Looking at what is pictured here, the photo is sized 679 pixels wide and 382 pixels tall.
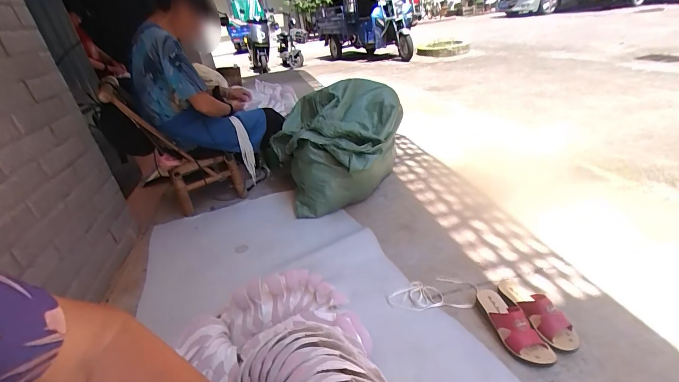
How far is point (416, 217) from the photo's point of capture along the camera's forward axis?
1.333 metres

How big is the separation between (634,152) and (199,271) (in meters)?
2.104

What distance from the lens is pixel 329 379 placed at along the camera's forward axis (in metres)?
0.493

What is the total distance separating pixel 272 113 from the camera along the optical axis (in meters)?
1.562

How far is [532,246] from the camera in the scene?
3.709ft

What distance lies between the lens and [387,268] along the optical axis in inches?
41.79

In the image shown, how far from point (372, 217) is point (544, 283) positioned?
638 millimetres

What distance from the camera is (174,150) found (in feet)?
4.443

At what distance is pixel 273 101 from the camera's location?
1.513 metres

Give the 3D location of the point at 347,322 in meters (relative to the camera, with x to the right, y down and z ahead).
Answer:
(0.018, 0.310, 0.787)

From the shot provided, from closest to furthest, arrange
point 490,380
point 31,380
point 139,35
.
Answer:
point 31,380
point 490,380
point 139,35

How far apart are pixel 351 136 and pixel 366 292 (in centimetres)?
58.1

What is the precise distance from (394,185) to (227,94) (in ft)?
2.975

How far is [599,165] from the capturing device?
1.671m

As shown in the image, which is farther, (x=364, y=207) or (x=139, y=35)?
(x=364, y=207)

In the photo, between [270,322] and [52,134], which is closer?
[270,322]

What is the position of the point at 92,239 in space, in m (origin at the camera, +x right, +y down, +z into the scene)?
(-0.764, 0.151, 1.035)

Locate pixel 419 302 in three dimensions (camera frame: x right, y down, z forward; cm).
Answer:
(22.5, 31.3, 94.2)

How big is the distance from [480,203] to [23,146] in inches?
61.94

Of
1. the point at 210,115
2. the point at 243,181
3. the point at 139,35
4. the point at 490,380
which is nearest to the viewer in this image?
the point at 490,380

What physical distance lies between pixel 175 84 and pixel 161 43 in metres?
0.141

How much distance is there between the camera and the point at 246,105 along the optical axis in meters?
1.515
